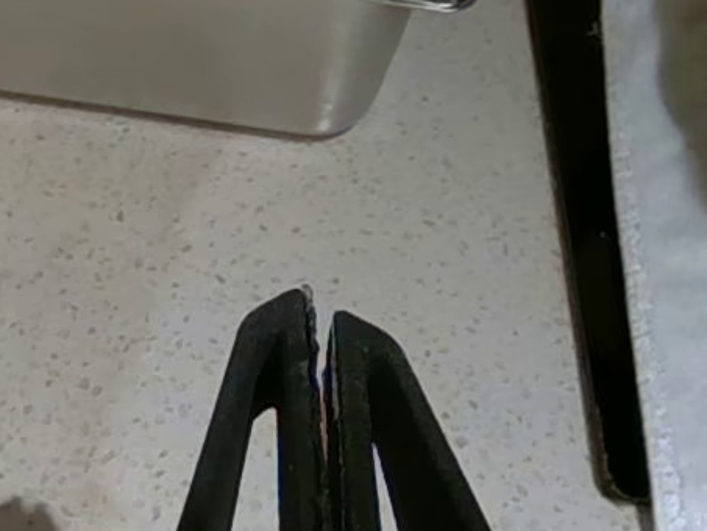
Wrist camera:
Could you tell me how far apart the surface at [158, 211] and the surface at [704, 44] really are?
Answer:
0.252 m
depth of the surface at [169, 444]
Answer:
0.323 m
closest to cam between the surface at [239, 194] and the surface at [139, 400]?
Answer:
The surface at [139, 400]
How far away does the surface at [238, 128] sit from the point where this was shot?
Answer:
0.417 m
Range to the surface at [704, 44]?
Answer:
0.474 m
need distance the surface at [169, 444] to the surface at [139, 400]
Answer:
0.019 m
What's the camera depth reading for the surface at [673, 424]?
Answer:
0.352 m
